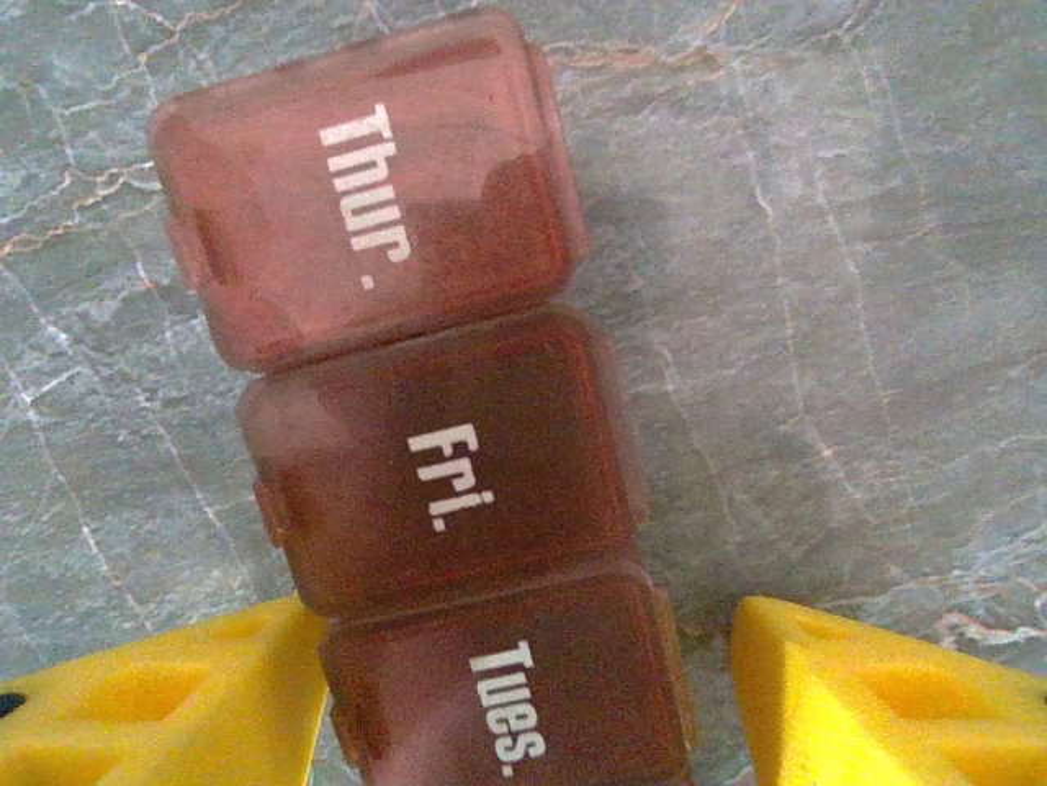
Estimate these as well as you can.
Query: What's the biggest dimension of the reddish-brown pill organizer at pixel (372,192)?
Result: 41 millimeters
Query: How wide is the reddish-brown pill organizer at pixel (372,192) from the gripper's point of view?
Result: 28 millimeters
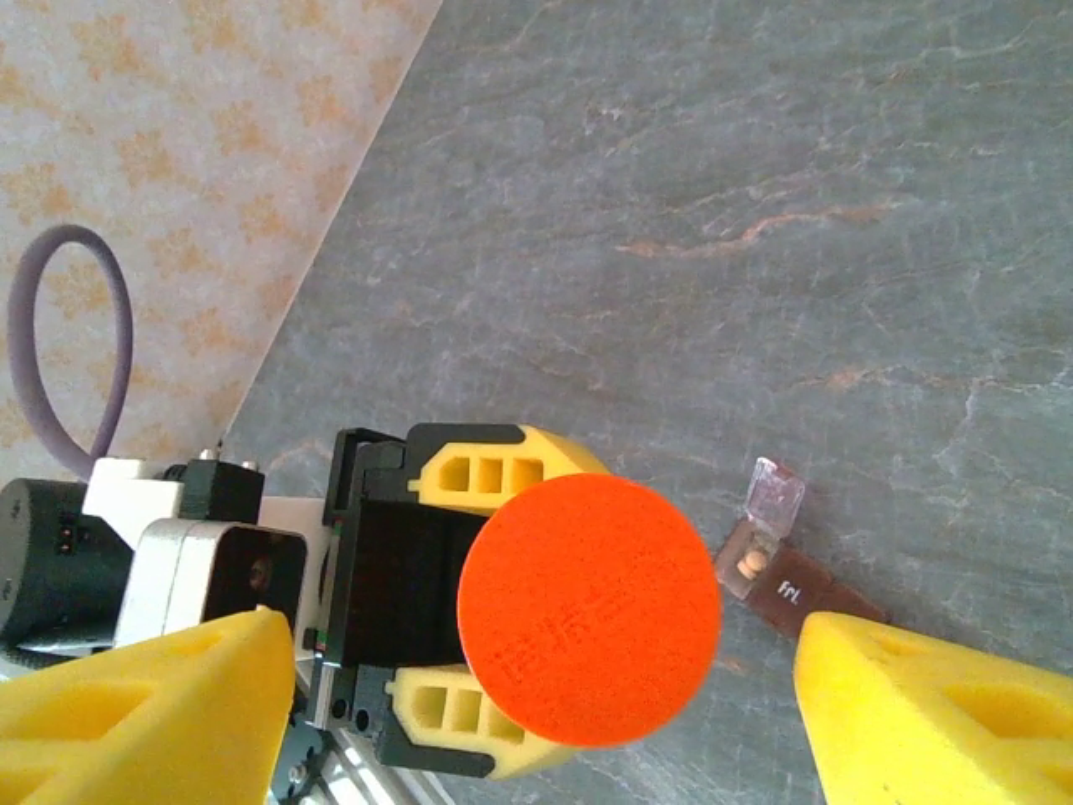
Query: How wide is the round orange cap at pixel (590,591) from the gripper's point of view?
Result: 49 millimeters
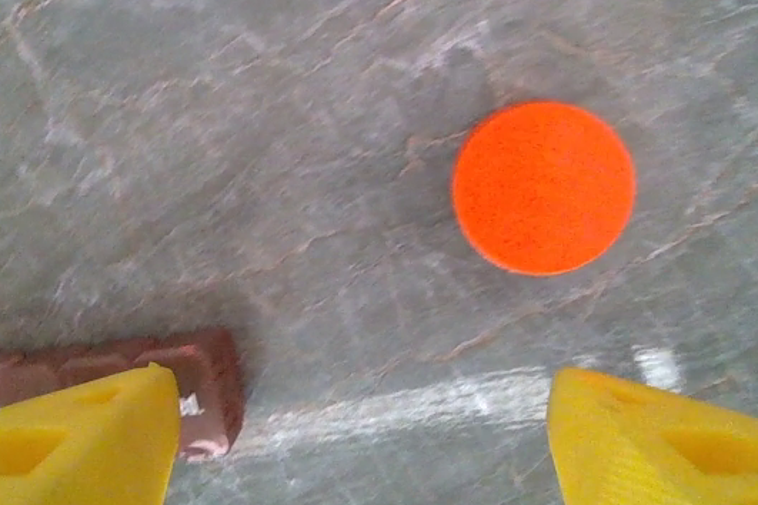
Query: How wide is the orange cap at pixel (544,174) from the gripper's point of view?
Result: 51 millimeters
